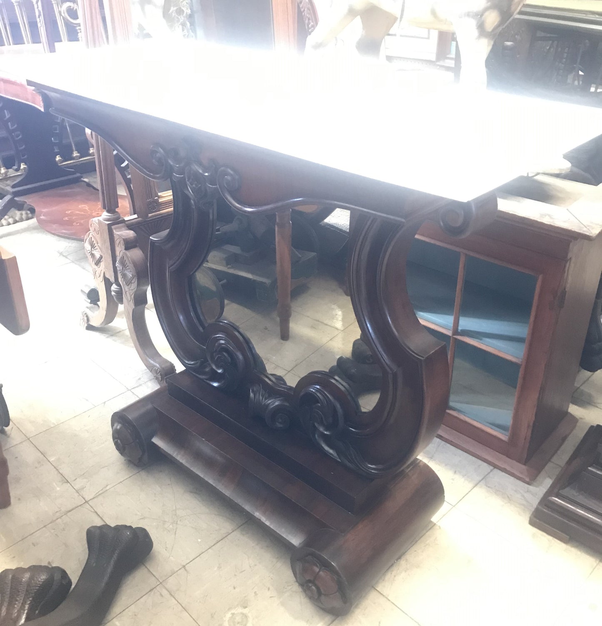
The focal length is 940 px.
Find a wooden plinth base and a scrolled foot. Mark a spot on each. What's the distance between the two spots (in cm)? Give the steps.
Wooden plinth base: at (284, 487), depth ≈ 192.0 cm
Scrolled foot: at (321, 584), depth ≈ 179.5 cm
Difference across the image ≈ 17.8 cm
Depth difference = 192.0 - 179.5 = 12.5 cm
Total distance = sqrt(difference across the image^2 + depth difference^2) = sqrt(17.8^2 + 12.5^2) = 21.8 cm
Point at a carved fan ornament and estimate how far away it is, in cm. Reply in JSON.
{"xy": [126, 274], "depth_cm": 243.0}
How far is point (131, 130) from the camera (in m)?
1.867
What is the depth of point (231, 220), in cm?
217.5
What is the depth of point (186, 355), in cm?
214.4
